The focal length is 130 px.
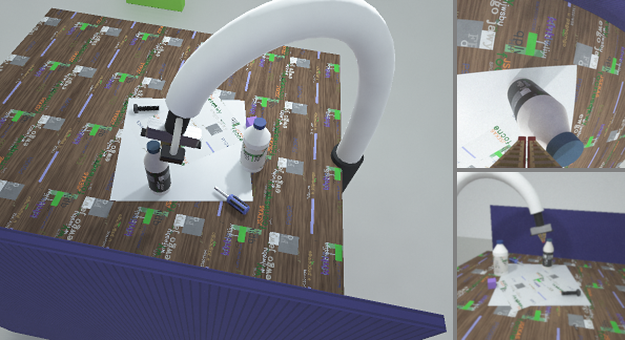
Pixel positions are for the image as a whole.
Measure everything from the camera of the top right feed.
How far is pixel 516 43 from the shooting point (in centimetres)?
22.5

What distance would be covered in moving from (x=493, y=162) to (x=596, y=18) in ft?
1.39

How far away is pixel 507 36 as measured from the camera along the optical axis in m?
0.22

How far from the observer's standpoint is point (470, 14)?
7.19 inches

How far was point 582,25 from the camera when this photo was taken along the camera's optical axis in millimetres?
263

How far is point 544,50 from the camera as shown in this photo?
24.7 centimetres

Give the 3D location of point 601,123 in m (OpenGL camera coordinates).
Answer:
(0.188, -0.118, -0.368)

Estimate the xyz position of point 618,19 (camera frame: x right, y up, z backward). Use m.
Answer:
(0.339, 0.270, -0.458)

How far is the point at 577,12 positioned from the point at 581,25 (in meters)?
0.03

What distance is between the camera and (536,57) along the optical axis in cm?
24.4

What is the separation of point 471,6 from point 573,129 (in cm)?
35.7

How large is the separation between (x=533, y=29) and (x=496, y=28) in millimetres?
66

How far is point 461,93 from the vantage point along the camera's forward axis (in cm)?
21.0

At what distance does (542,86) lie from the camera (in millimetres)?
263
